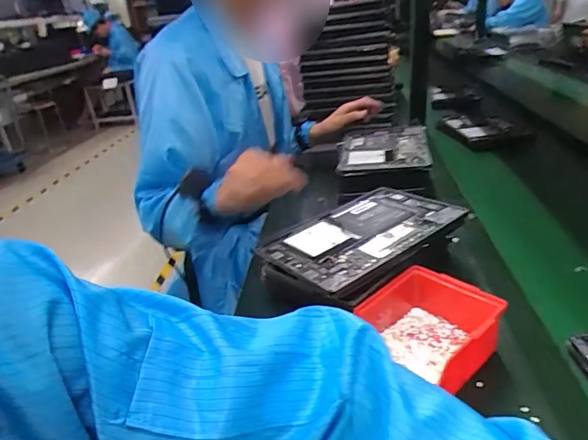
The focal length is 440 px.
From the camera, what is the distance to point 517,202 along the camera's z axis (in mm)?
1004

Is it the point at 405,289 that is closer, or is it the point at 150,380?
the point at 150,380

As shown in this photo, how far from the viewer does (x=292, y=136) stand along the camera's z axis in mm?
1088

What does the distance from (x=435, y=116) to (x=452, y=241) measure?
0.833 metres

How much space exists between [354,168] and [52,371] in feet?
2.301

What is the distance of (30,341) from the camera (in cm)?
20.5

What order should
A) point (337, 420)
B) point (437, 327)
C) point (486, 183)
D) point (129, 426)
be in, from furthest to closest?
point (486, 183) → point (437, 327) → point (337, 420) → point (129, 426)

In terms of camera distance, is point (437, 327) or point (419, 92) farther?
point (419, 92)

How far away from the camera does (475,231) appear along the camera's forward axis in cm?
66.5

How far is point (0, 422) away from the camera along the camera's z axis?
0.205 m

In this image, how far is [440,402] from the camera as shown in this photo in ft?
0.873

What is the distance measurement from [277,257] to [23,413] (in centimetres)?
39.7

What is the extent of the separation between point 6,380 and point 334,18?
3.877ft

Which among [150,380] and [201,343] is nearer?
[150,380]

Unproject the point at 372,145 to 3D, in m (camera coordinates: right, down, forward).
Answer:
(0.167, -0.160, 0.943)

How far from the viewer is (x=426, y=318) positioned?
55.2cm

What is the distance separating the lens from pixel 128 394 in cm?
23.0

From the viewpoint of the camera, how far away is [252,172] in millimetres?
555

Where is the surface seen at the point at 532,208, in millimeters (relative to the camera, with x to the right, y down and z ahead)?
(525, -26, 972)

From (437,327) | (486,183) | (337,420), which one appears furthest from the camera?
(486,183)

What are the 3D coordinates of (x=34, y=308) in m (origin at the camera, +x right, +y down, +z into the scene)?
(-0.126, 0.043, 0.215)

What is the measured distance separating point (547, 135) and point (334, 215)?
707 millimetres

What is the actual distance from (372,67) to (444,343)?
0.907 metres
